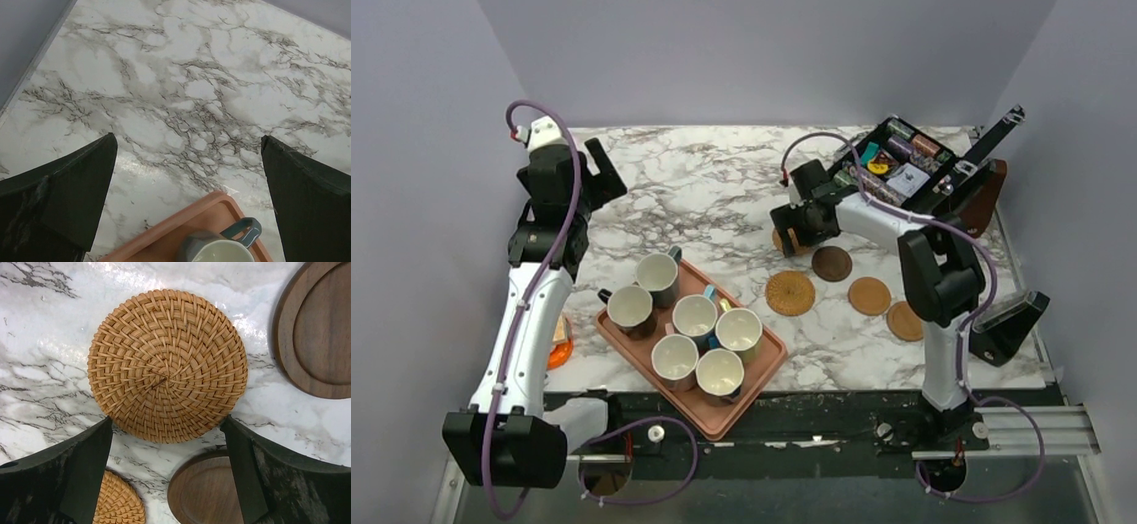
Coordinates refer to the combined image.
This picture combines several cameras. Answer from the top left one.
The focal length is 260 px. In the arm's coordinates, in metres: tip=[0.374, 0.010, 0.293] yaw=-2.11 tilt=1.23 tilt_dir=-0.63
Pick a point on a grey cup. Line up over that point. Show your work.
Grey cup: at (217, 251)
Going straight down, the gripper lands at: (152, 177)
Offset right in the picture ≈ 0.066 m
Offset up in the picture ≈ -0.087 m
Picture right, in the arm's axes = (cos(yaw), sin(yaw)) = (cos(-2.11), sin(-2.11)) = (-0.513, -0.858)
Picture up, in the arm's axes = (-sin(yaw), cos(yaw)) = (0.858, -0.513)
Move = offset right * picture right + offset up * picture up = 0.066 * (-0.513, -0.858) + (-0.087) * (0.858, -0.513) = (-0.109, -0.012) m
Goal = tip + move = (0.374, 0.010) + (-0.109, -0.012) = (0.265, -0.002) m
Length of the move = sqrt((-0.109)^2 + (-0.012)^2) = 0.110 m
Lined up already (within 0.02 m)? 0.110 >= 0.02, so no
